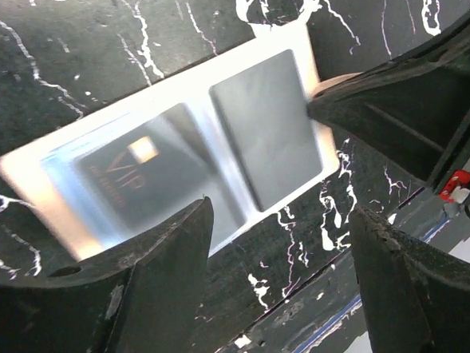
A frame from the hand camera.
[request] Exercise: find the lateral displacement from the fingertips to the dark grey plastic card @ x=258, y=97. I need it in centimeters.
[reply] Left by 1.2 cm
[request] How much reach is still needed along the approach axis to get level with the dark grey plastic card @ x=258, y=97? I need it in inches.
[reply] 2.8 in
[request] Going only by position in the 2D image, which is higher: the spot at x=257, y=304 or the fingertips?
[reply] The fingertips
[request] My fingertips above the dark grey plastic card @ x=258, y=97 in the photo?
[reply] No
